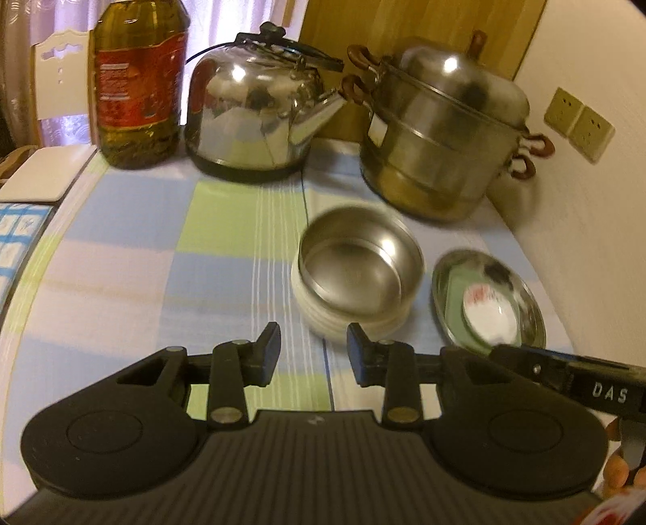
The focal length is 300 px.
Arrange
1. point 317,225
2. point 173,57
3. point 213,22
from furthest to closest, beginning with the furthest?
point 213,22, point 173,57, point 317,225

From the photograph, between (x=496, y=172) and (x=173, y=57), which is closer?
(x=173, y=57)

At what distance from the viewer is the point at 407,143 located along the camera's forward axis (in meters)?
0.417

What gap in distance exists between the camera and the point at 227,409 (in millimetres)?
62

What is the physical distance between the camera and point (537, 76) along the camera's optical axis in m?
0.449

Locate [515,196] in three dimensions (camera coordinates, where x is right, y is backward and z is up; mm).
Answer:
(458, -567, 134)

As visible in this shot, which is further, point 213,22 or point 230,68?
point 213,22

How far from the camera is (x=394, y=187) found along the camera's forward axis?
475 millimetres

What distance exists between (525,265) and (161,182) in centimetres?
68.5

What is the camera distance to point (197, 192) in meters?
0.426

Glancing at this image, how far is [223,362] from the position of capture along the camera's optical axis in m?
0.086

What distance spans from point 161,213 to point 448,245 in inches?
17.92

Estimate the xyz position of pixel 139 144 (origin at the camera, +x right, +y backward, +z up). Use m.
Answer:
(-0.277, -0.394, 0.175)

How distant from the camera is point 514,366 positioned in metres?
0.196

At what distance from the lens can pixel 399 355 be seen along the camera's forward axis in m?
0.091

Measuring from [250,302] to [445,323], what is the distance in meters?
0.228

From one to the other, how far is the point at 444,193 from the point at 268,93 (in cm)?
31.1

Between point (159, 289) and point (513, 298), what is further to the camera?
point (513, 298)

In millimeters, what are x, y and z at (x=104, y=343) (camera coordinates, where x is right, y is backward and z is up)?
(-217, -244, -91)

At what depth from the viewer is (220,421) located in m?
0.058

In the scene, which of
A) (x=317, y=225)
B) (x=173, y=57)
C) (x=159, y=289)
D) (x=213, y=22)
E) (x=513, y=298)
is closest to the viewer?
(x=317, y=225)

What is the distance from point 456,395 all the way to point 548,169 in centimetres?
64.4

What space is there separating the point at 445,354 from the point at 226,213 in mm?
376
